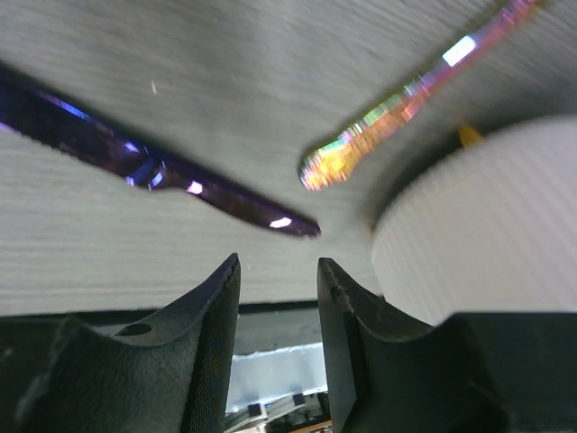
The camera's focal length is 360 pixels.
**How much further along its pointing direction must the tool tip go to reach the level of the knife located at (x=37, y=113) in cm?**
1.4 centimetres forward.

**Is the gold iridescent spoon located at (x=327, y=166) found on the right side of the jaws from the camera's view?**
Yes

**Distance the end effector must still advance to draw even with the gold iridescent spoon located at (x=327, y=166) in cm?**
4.2 centimetres more.

**Is the knife located at (x=37, y=113) right of the gripper or left of it?**
The knife located at (x=37, y=113)? left.

